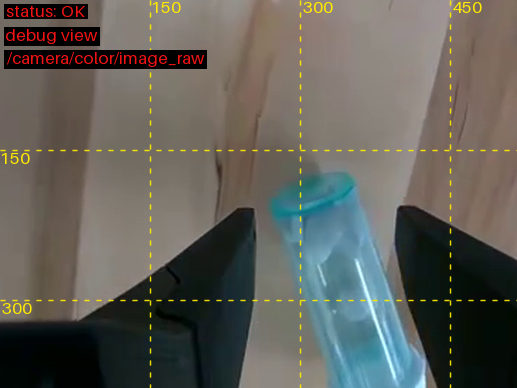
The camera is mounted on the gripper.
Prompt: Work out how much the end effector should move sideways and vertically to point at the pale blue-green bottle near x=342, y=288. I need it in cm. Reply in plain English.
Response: 0.4 centimeters right and 2.3 centimeters down should do it.

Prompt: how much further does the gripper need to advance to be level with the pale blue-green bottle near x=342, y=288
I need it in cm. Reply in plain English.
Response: It's 0.6 centimeters.

